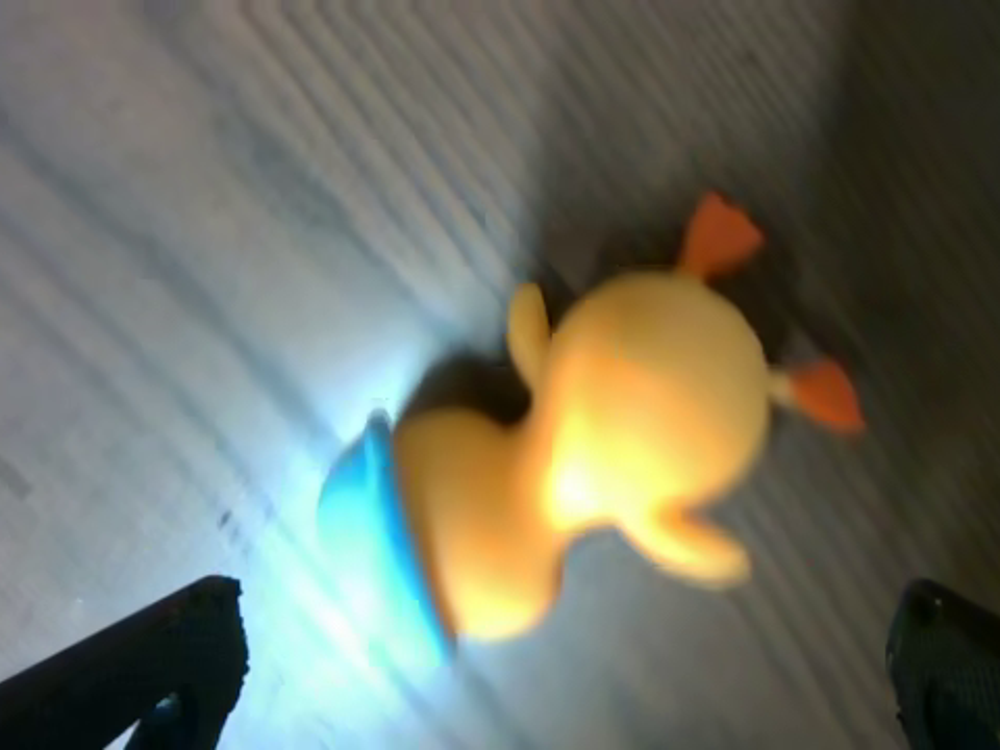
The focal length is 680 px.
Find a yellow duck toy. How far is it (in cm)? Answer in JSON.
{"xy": [638, 438], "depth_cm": 13.7}
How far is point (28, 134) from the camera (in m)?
0.169
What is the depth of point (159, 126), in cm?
16.7
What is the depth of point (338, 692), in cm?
19.6
